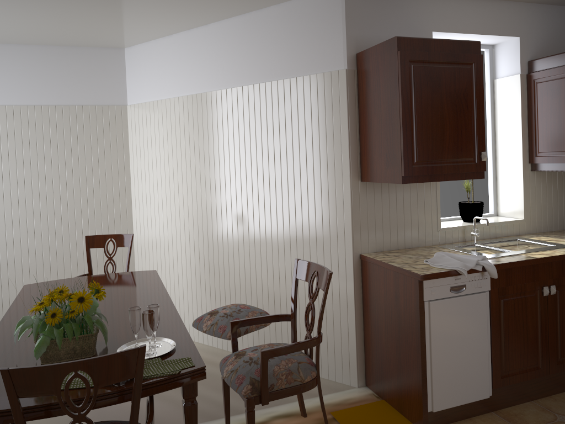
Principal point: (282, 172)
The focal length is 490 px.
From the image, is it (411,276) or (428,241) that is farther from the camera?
(428,241)

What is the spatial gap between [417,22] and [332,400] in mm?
2380

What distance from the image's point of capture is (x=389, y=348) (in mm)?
2732

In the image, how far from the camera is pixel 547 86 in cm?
328

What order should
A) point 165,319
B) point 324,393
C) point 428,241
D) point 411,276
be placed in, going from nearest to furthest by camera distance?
point 165,319, point 411,276, point 324,393, point 428,241

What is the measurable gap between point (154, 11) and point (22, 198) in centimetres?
196

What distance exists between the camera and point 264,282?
342cm

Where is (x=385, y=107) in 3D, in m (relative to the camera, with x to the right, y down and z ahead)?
(0.57, -0.36, 2.69)

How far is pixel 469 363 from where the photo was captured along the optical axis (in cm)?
255

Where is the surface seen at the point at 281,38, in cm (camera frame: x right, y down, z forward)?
(-1, -89, 324)

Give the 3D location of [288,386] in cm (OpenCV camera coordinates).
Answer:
(3, 85, 193)

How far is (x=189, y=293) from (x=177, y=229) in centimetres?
51

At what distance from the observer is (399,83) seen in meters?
2.56

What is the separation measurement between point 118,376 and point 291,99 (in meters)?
2.24

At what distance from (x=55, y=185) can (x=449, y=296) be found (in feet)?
10.6

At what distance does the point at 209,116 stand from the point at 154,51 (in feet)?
2.83

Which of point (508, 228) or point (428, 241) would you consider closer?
point (428, 241)

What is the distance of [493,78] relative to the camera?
3661 mm

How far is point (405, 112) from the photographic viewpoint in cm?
256

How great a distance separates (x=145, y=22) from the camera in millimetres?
3545

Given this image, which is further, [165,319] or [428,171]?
[428,171]

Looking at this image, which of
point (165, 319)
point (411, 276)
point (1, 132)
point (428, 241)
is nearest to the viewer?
point (165, 319)

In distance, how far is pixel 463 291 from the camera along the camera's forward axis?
254 centimetres
